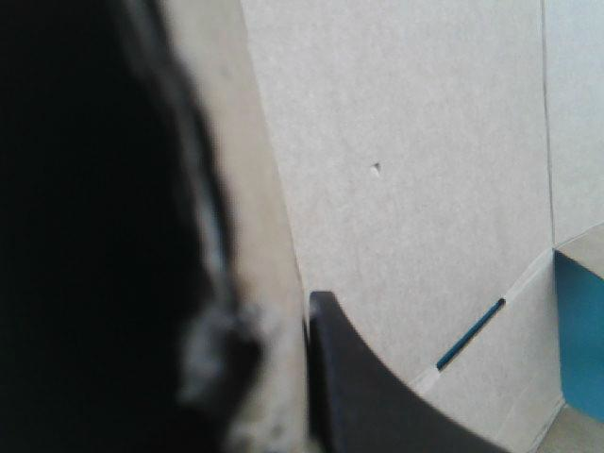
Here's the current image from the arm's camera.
Let me know the depth of pixel (356,396). Report lengths in centimeters. 7.2
What's the spatial distance between pixel (356,396) and pixel (345,327)? Report lengths in centimeters. 2.4
Verify: pixel (345,327) has smaller depth from the camera than pixel (412,405). True or false? False.
Check whether the distance from the camera to pixel (330,376) exceeds 20 cm. True or false? False.
Is the gap between the camera and pixel (338,401) smaller than 3.2 cm? True or false? False.
Find the distance between pixel (360,371) and the camera. Report lengths in centimeters. 8.0
